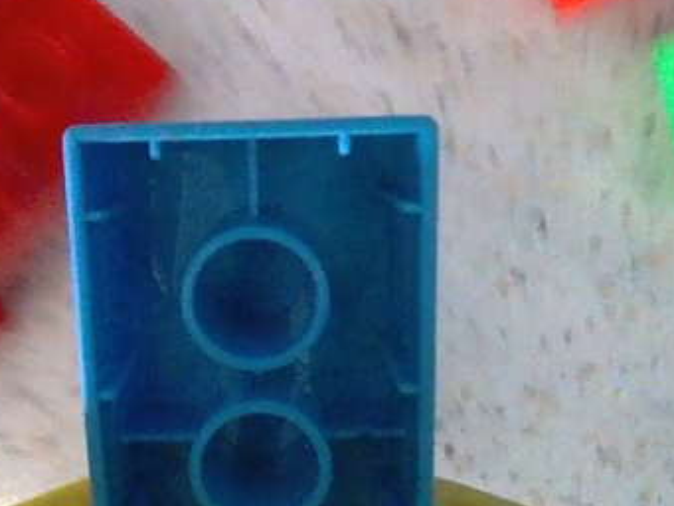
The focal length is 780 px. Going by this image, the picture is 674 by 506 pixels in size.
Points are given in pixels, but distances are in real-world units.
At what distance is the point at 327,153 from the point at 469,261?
7.8cm

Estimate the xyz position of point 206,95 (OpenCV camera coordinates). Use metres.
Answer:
(-0.024, -0.029, 0.140)

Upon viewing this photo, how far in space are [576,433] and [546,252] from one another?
0.116 ft

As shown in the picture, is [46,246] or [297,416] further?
[46,246]

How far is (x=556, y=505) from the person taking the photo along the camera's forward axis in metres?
0.15

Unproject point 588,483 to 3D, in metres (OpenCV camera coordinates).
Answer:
(0.047, 0.044, 0.154)

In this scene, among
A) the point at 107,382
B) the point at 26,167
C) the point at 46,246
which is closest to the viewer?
the point at 107,382

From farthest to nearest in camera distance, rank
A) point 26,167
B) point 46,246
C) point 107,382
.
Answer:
point 46,246 > point 26,167 > point 107,382

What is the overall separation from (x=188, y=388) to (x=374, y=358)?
1.9 cm

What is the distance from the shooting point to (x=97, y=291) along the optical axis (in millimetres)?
66

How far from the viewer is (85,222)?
6.4 centimetres

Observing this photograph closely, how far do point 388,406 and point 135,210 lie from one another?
1.24 inches

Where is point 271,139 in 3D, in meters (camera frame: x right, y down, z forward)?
(-0.006, -0.011, 0.072)

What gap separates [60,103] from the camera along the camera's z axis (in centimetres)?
11.3

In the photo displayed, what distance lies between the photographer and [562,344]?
15.1 cm

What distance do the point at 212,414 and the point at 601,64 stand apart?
0.11 meters

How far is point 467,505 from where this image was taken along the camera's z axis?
8.4cm

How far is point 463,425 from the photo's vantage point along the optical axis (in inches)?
5.91

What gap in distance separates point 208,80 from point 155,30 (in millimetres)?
13

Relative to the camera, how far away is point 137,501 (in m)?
0.07

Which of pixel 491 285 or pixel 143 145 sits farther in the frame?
pixel 491 285

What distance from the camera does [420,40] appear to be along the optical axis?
0.469 feet
